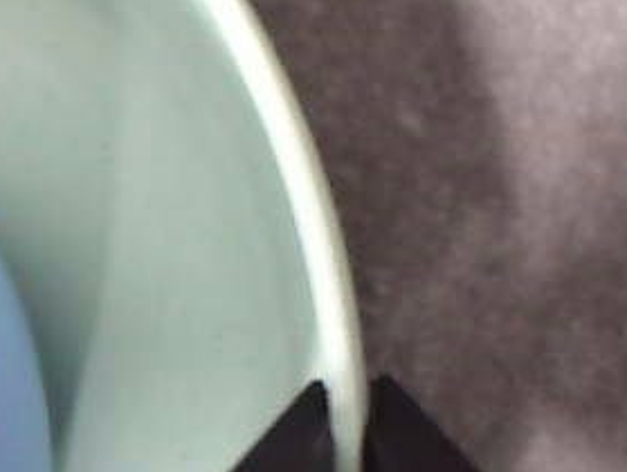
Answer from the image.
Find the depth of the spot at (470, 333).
131 mm.

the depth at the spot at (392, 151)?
135 mm.

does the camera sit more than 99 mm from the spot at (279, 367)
Yes.

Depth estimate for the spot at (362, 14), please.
136 mm.

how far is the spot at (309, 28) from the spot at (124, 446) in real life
66 mm.

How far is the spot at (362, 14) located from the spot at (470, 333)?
45 mm.

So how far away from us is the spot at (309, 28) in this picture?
140 mm.

